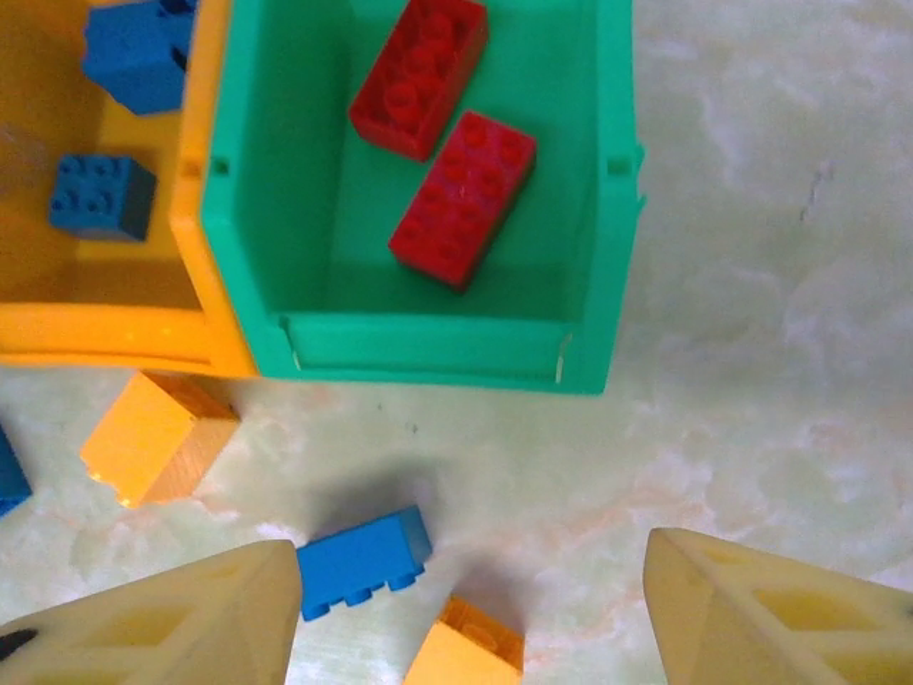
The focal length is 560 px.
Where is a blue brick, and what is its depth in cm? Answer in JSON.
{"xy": [103, 193], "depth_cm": 23.0}
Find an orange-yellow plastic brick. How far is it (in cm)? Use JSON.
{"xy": [163, 434], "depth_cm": 20.1}
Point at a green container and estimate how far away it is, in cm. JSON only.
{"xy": [305, 203], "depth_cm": 20.5}
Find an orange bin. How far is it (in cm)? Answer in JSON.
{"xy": [54, 110], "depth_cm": 23.6}
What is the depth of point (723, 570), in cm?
7.4
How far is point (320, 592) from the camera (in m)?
0.18
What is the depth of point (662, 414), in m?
0.21
